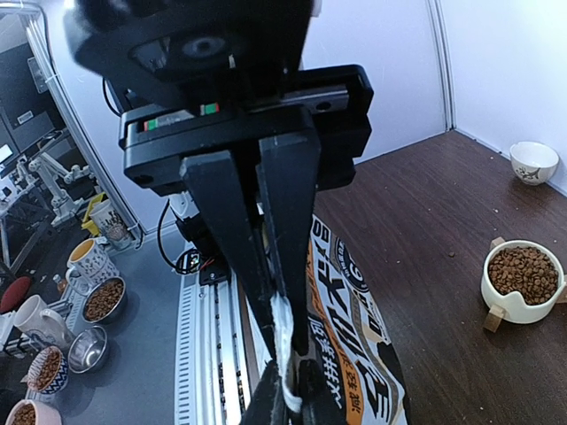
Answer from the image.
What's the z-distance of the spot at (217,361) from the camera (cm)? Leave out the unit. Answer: 43.2
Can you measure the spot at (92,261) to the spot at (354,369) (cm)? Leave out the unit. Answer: 69.4
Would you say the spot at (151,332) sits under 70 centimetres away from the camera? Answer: yes
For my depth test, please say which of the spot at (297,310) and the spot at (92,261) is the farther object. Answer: spot at (92,261)
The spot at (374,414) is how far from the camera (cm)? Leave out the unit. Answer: 13.1
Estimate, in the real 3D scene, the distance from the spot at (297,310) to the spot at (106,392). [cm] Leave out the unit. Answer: 55.0
